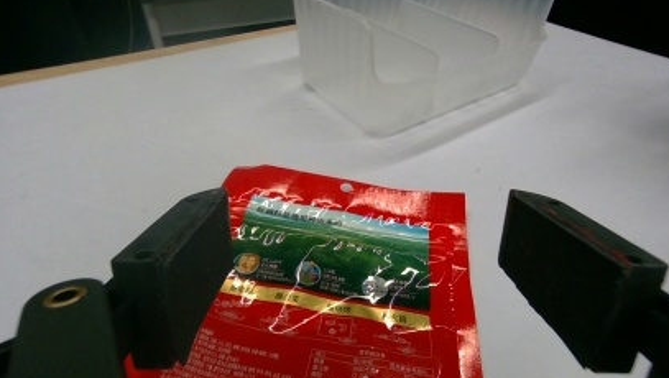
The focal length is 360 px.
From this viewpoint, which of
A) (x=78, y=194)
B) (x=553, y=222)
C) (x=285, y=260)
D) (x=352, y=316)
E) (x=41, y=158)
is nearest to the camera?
(x=553, y=222)

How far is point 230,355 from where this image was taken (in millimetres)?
159

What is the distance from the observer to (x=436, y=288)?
0.628 ft

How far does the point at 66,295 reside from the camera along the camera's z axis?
6.2 centimetres

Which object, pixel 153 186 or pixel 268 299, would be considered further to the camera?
pixel 153 186

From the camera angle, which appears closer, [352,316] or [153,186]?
[352,316]

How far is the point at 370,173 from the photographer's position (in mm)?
264

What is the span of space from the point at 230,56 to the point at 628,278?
0.415 metres

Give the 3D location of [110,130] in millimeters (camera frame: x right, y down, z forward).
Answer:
(-183, -48, 288)

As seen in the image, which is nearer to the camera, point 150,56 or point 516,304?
point 516,304

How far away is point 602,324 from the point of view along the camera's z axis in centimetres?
6.6

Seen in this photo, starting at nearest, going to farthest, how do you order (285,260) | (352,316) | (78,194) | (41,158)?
1. (352,316)
2. (285,260)
3. (78,194)
4. (41,158)

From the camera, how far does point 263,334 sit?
0.168 meters

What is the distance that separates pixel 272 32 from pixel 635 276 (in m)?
0.476

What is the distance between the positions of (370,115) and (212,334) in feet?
0.641

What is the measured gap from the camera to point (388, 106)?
0.274 meters

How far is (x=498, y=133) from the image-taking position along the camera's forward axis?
31.2 centimetres

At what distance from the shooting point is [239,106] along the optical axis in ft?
1.064

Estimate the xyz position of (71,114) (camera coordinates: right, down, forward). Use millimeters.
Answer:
(-227, -65, 302)

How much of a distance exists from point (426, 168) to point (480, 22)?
9.29 inches

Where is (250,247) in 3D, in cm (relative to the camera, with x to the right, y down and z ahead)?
(-4.8, 3.3, 20.2)

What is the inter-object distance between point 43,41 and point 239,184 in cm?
155.8
